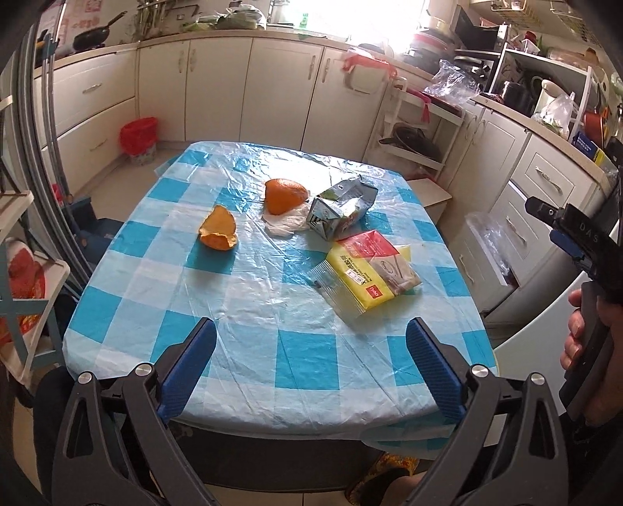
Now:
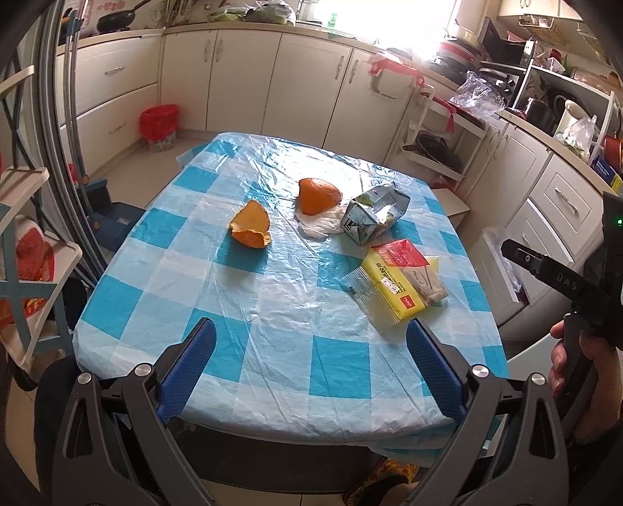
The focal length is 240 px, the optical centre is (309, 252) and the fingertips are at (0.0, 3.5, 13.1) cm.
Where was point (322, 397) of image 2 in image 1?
[288, 389]
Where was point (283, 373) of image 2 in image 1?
[249, 367]
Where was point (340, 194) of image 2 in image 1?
[306, 191]
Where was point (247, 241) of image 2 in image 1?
[213, 244]
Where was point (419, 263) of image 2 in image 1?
[388, 253]
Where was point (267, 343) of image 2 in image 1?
[234, 339]
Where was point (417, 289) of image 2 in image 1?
[385, 278]
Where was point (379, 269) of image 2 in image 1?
[344, 262]
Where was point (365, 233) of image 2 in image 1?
[330, 228]
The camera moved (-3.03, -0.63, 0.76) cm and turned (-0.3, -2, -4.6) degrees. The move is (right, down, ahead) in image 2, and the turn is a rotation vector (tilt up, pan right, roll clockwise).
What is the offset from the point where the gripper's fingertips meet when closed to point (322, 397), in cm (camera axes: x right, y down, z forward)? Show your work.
In image 1: (288, 389)
Lens distortion: too large to triangulate
Depth ≈ 16.8 cm
Right of the camera ≈ 1.0 cm
Down from the camera ≈ 11.7 cm
From the fingertips = (right, down, depth) - fingertips = (1.0, 11.7, 16.8) - (0.0, 3.5, 13.1) = (1.0, 8.2, 3.7) cm
Would the fingertips close on that exact spot? no
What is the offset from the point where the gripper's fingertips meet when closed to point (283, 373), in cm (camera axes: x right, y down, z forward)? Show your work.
In image 1: (249, 367)
Lens distortion: too large to triangulate
Depth ≈ 17.6 cm
Right of the camera ≈ -2.1 cm
Down from the camera ≈ 9.7 cm
From the fingertips = (right, down, depth) - fingertips = (-2.1, 9.7, 17.6) - (0.0, 3.5, 13.1) = (-2.1, 6.2, 4.5) cm
Would the fingertips close on that exact spot? no
